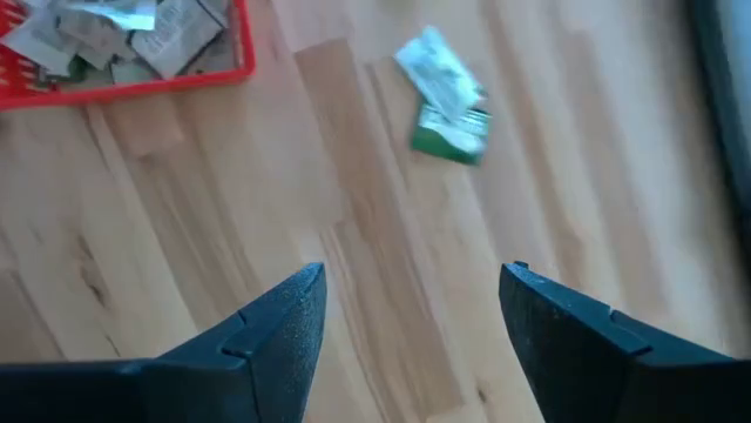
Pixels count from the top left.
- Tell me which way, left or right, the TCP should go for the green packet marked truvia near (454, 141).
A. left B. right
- B
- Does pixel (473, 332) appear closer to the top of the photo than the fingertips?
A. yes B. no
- B
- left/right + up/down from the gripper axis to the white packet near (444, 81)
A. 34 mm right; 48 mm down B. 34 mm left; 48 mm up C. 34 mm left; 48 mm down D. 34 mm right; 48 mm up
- D
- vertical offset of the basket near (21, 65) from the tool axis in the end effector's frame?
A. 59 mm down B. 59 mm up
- B
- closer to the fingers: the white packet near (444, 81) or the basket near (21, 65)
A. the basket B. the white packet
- B
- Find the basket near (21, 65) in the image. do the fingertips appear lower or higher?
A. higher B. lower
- B
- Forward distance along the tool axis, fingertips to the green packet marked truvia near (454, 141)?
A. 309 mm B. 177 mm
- B
